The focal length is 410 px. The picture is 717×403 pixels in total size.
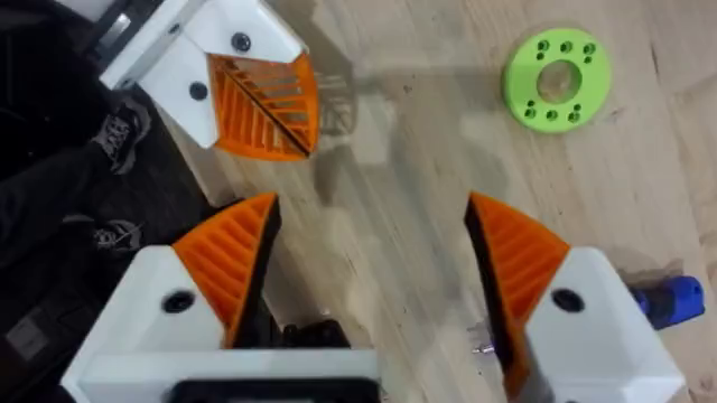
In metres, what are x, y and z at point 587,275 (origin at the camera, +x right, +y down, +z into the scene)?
(0.067, 0.024, 0.122)

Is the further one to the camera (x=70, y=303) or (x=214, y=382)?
(x=70, y=303)

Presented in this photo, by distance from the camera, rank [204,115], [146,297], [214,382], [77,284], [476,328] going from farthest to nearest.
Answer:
[77,284]
[476,328]
[204,115]
[146,297]
[214,382]

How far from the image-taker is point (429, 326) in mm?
449

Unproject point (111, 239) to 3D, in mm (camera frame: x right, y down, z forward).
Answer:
(-730, 126, 1187)

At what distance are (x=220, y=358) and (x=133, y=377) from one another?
0.063 ft

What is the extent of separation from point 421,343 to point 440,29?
0.326 metres

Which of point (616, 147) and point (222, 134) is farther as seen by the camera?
point (616, 147)

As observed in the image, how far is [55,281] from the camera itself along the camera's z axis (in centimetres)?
122.3

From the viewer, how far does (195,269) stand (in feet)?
0.429

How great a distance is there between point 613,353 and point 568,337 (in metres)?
0.010

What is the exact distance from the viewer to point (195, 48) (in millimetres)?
220

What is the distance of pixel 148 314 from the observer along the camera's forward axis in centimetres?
11.1

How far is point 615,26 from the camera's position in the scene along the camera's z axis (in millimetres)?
354

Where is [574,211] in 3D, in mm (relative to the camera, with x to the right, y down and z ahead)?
(206, 15, 400)

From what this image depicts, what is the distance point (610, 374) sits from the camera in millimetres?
95

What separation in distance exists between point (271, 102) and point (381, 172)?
19.0cm

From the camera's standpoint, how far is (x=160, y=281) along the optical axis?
4.76 inches

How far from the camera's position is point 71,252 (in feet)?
3.933

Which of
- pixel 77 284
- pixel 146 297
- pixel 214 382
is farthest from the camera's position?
pixel 77 284

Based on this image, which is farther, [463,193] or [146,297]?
[463,193]

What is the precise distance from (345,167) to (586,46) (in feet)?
0.778

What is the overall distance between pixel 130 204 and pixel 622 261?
1.262 m
